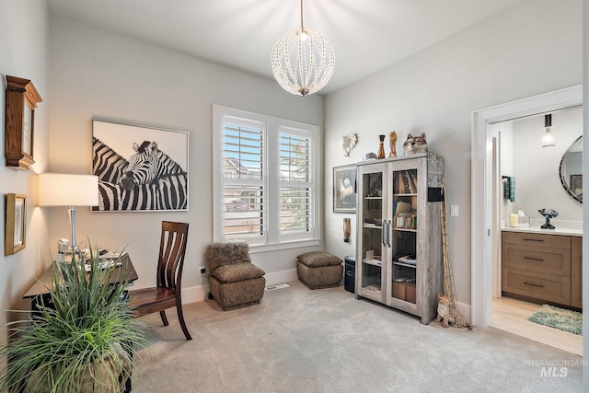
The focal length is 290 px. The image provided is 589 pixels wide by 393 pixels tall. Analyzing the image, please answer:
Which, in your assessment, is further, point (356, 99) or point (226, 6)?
point (356, 99)

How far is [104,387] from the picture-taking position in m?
1.18

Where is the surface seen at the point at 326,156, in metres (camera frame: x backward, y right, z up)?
(-4.80, 0.53, 0.66)

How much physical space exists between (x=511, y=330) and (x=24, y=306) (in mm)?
3996

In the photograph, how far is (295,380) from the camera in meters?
2.01

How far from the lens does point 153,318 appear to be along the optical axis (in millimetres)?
3045

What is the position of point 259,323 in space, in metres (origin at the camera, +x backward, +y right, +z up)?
(-2.92, -0.36, -1.30)

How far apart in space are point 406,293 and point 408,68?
271 centimetres

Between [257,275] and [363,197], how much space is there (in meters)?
1.64

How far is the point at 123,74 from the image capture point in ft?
10.3

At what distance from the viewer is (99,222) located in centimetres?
299

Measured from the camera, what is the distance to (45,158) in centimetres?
260

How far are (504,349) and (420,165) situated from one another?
179 centimetres

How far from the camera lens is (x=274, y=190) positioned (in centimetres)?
424

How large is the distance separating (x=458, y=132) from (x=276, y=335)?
279cm

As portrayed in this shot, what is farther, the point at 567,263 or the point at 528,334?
the point at 567,263

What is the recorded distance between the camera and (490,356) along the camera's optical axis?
2311 millimetres

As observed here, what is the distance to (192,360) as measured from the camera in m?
2.26

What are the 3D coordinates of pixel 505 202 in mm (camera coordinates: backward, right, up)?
(-4070, 3010, -79)

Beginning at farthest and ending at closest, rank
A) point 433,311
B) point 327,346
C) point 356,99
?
point 356,99 → point 433,311 → point 327,346

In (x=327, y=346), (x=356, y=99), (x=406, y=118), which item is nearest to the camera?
(x=327, y=346)

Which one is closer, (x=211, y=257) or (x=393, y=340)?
(x=393, y=340)

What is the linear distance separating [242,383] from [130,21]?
3.44 metres
